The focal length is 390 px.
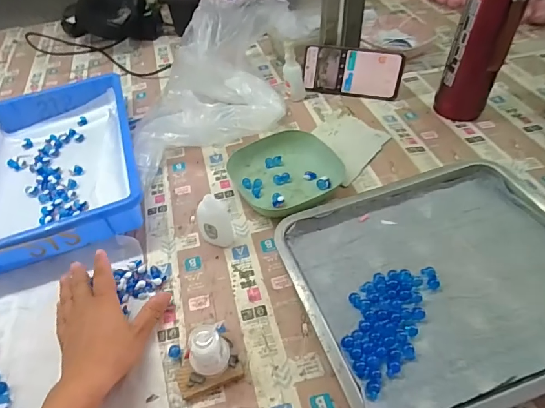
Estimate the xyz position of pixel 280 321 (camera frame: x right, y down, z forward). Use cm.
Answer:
(0.8, 12.5, 41.9)

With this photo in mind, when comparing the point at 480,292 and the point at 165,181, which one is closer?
the point at 480,292

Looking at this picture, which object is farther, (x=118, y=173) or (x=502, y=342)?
(x=118, y=173)

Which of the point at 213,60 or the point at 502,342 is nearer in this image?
the point at 502,342

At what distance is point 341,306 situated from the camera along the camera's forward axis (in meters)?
0.418

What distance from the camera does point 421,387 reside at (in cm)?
36.3

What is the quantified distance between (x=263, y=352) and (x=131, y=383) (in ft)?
0.434

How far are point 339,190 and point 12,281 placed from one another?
17.38 inches

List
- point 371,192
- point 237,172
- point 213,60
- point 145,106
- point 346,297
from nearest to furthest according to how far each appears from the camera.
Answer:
point 346,297, point 371,192, point 237,172, point 213,60, point 145,106

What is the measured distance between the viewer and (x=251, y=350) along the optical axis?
1.301 feet

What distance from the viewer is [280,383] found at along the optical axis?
374 mm

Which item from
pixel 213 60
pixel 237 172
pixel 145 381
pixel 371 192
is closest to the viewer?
pixel 145 381

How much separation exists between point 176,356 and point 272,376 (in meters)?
0.099

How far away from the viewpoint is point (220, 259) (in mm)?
478

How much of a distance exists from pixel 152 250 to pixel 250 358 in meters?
0.190

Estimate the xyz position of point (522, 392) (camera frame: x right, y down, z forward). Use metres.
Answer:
(0.207, 0.157, 0.343)

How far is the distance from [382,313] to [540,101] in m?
0.507

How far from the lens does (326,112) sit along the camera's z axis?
2.182 ft

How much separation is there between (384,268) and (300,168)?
0.191m

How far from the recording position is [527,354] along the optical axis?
0.377 metres

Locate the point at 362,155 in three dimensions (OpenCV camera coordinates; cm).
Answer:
(13.1, -7.1, 58.6)

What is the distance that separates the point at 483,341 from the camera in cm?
39.3

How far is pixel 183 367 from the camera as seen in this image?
1.251ft
